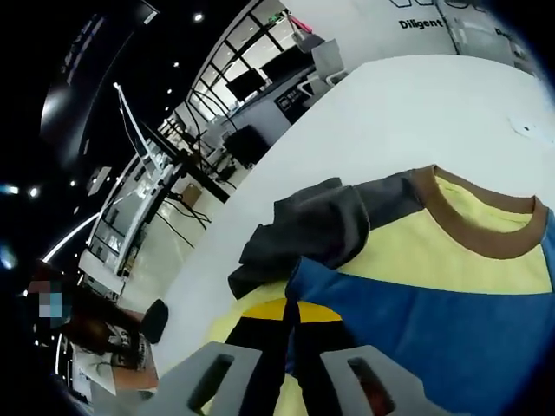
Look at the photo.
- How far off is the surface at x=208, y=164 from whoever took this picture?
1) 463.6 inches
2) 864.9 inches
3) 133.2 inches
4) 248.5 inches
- 3
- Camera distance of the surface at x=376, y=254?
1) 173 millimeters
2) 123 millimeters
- 2
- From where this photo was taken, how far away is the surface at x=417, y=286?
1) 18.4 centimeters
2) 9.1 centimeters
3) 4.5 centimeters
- 2
